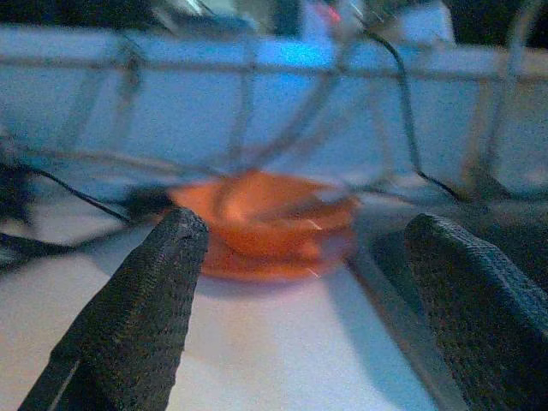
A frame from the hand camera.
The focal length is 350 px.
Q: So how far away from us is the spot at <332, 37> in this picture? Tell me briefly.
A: 50.9 cm or so.
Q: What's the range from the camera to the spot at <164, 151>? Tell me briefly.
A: Roughly 50.7 cm from the viewpoint.
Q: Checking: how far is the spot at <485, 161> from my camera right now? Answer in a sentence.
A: That's 52.1 cm.
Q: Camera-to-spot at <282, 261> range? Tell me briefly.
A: Somewhere near 34.2 cm.
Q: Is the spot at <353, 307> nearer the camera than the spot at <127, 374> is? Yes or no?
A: No.
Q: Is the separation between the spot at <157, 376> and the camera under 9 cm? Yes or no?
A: Yes.
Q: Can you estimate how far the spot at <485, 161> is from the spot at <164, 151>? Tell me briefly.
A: 48.0 cm or so.
